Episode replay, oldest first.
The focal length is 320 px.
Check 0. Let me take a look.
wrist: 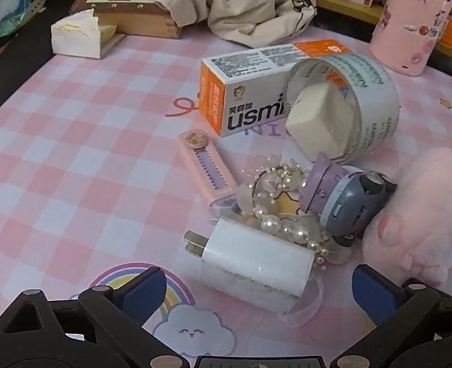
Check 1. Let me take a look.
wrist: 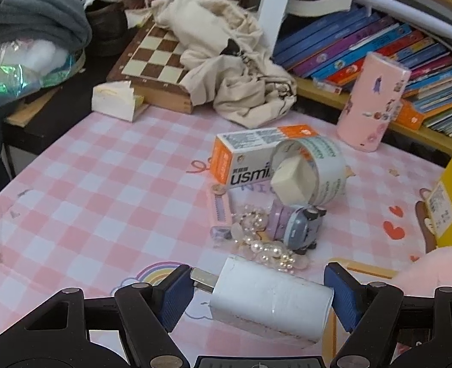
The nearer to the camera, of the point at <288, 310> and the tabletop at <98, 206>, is the point at <288, 310>.
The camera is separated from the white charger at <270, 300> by 12.3 centimeters.
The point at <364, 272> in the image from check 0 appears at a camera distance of 12.4 centimeters.
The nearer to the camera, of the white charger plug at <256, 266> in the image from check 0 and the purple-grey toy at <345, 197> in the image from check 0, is the white charger plug.
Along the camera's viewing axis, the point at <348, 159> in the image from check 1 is 49.6 centimeters out.
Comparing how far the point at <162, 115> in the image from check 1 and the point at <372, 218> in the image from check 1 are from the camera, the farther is the point at <162, 115> in the image from check 1.
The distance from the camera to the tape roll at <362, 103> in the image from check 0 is 18.7 centimeters.
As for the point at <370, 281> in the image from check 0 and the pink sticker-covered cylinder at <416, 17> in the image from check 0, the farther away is the pink sticker-covered cylinder at <416, 17> in the image from check 0.
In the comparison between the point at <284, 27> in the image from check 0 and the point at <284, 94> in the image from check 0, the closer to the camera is the point at <284, 94> in the image from check 0.
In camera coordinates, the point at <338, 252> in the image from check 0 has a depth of 18.5 centimeters.
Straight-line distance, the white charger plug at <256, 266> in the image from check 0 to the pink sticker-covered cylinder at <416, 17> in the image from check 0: 36.9 centimeters.
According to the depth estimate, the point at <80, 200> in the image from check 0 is 21.2 centimeters from the camera.
